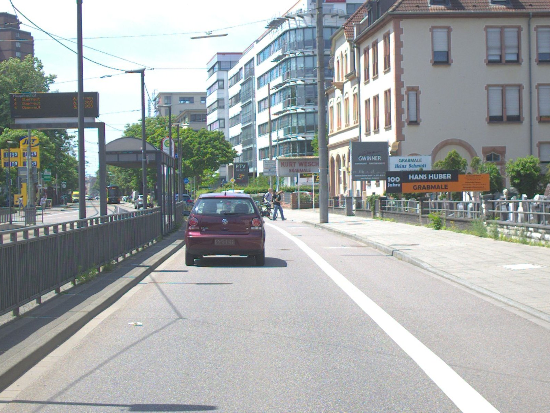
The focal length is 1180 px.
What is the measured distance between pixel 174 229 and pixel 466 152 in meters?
23.9

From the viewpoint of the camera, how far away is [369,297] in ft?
54.0

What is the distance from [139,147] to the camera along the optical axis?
34.6 m

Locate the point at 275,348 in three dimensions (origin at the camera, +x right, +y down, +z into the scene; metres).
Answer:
(0.01, 1.31, 11.01)

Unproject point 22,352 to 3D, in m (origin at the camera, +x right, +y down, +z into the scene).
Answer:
(-2.12, 1.22, 9.90)

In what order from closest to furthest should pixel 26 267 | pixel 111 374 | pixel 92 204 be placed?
pixel 111 374
pixel 26 267
pixel 92 204

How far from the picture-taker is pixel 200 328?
1261 cm

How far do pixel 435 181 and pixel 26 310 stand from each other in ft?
139

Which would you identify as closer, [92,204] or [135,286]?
[135,286]

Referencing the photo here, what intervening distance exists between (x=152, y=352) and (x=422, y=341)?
8.95 feet

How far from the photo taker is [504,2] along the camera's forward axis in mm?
67675

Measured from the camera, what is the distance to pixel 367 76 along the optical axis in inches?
3116

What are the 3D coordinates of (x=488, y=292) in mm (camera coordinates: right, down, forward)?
(3156, 1259, 17415)

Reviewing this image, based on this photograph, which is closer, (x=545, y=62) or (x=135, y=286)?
(x=135, y=286)

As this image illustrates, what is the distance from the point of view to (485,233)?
110 ft

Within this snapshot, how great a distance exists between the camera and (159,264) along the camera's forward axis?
72.3ft

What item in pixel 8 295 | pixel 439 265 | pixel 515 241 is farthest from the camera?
pixel 515 241

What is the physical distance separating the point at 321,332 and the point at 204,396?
4114 mm

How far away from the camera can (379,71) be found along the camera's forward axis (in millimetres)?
76254

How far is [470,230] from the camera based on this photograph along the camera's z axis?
118 feet

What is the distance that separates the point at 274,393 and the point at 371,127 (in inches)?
2796

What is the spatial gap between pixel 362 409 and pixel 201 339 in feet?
12.3

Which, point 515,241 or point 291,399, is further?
point 515,241
